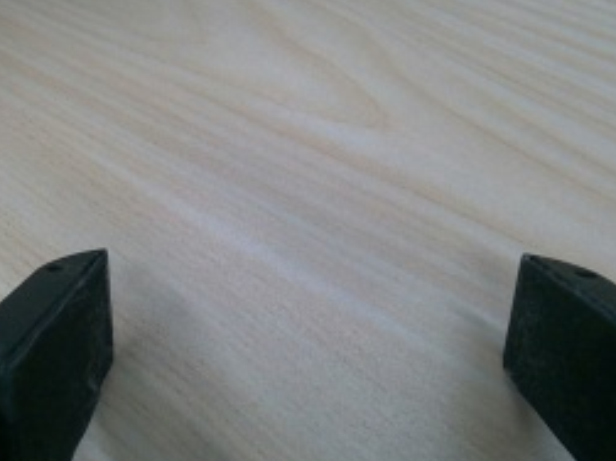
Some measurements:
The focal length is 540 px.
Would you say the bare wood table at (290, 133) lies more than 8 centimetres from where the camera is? Yes.
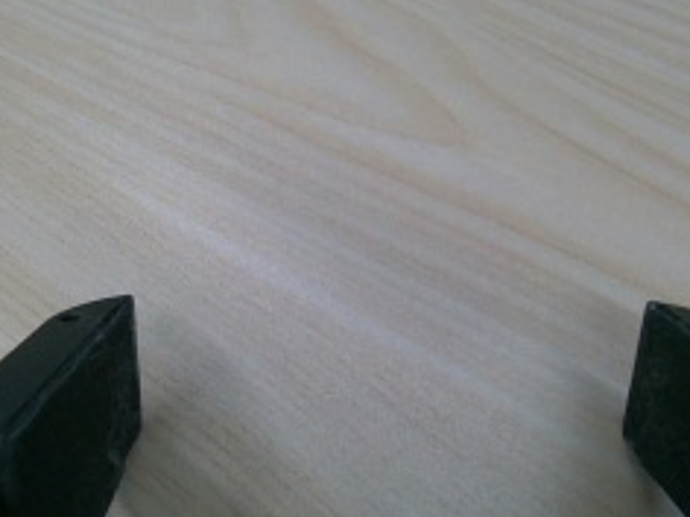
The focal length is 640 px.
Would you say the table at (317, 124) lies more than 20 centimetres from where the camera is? No.
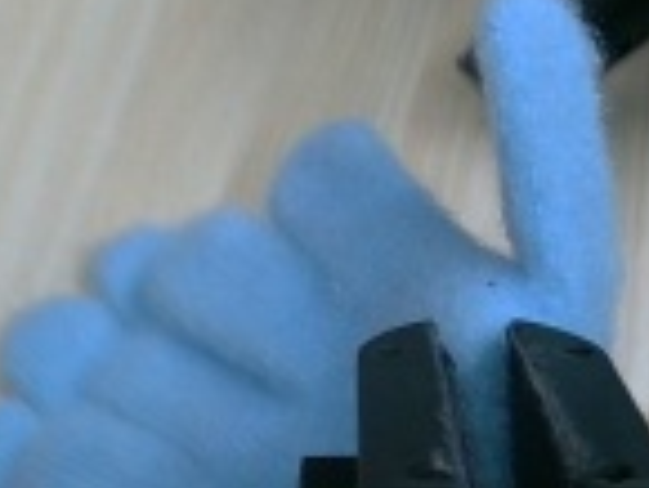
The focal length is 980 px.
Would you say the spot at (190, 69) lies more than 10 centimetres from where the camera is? Yes.
